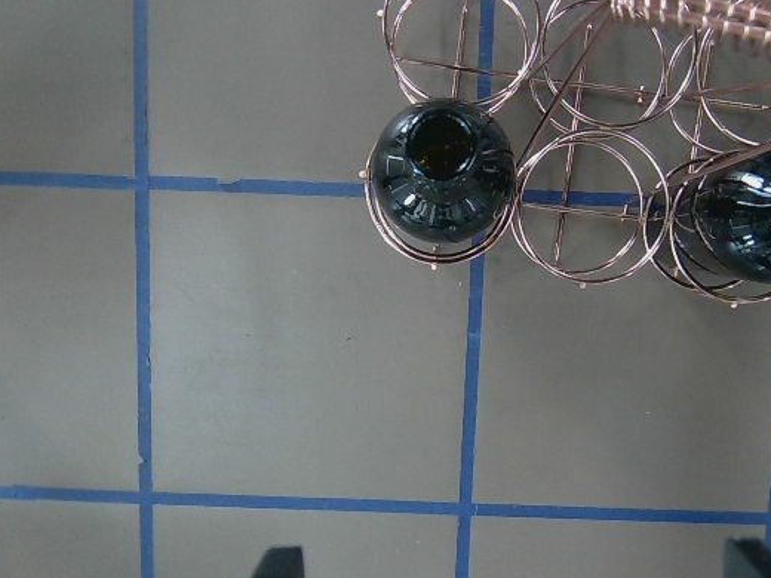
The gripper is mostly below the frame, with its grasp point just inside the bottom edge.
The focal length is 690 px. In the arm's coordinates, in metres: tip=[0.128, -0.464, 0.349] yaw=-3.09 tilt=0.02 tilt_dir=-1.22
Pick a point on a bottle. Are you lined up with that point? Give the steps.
Bottle: pixel (441, 162)
Where the gripper would land: (478, 345)
Gap right in the image ≈ -0.018 m
Gap up in the image ≈ 0.102 m
Image right, in the arm's axes = (cos(yaw), sin(yaw)) = (cos(-3.09), sin(-3.09)) = (-0.999, -0.052)
Image up, in the arm's axes = (-sin(yaw), cos(yaw)) = (0.052, -0.999)
Move = gap right × image right + gap up × image up = -0.018 × (-0.999, -0.052) + 0.102 × (0.052, -0.999) = (0.023, -0.101) m
New position = tip + move = (0.128, -0.464) + (0.023, -0.101) = (0.151, -0.565) m
Distance to move = √(0.023² + (-0.101)²) = 0.104 m
Lined up (within 0.02 m)? 0.104 ≥ 0.02, so no
